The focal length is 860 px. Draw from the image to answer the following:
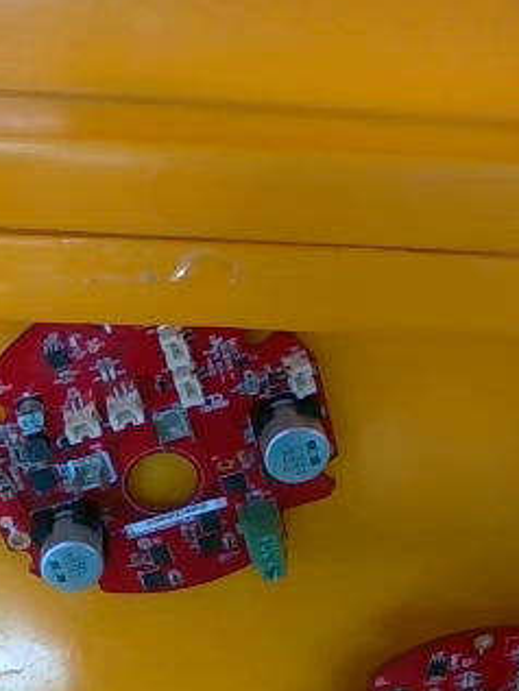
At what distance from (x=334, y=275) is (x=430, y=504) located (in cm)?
11.1

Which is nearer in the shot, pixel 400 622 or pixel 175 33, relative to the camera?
pixel 175 33

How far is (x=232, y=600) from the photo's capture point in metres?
0.242

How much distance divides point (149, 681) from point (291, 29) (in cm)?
18.2

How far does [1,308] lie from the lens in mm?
146

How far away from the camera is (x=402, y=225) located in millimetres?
151

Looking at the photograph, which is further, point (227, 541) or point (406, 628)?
point (406, 628)

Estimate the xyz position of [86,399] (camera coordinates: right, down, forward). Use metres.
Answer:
(-0.042, 0.013, 0.205)

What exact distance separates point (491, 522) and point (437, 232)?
122 millimetres

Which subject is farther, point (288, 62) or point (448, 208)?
point (288, 62)

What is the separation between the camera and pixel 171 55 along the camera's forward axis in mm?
199

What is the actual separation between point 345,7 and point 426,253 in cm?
7.7

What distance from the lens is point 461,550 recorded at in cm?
24.7

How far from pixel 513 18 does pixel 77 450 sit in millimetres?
143

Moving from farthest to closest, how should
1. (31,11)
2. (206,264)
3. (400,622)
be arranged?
(400,622), (31,11), (206,264)

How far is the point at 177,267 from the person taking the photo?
148 mm

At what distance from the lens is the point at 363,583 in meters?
0.246

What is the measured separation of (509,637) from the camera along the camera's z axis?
0.792ft

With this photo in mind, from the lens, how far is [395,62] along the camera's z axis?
0.679 feet

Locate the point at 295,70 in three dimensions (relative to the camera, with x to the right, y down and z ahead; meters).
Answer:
(0.008, -0.062, 0.204)

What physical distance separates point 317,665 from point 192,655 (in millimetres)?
38

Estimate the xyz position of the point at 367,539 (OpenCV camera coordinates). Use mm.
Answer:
(30, 55, 242)

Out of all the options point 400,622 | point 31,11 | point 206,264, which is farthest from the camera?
point 400,622
